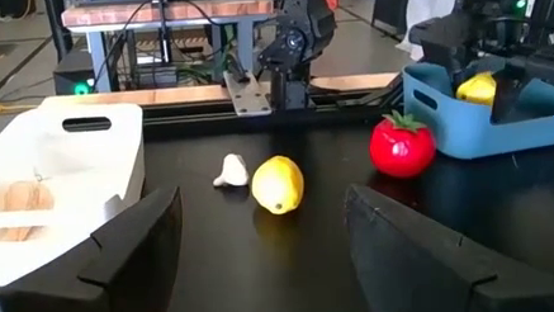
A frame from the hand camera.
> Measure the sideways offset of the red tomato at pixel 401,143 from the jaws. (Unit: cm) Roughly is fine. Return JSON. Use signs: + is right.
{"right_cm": 17}
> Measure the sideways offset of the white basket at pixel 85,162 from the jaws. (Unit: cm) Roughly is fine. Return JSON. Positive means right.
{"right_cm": -18}
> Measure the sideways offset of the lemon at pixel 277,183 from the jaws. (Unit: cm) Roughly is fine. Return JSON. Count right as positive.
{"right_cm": 3}
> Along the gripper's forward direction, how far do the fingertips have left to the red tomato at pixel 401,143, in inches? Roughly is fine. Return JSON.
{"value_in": 12}
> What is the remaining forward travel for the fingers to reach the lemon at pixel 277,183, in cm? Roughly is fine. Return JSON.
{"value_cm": 26}
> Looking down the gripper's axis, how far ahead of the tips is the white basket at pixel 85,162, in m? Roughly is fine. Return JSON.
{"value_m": 0.35}
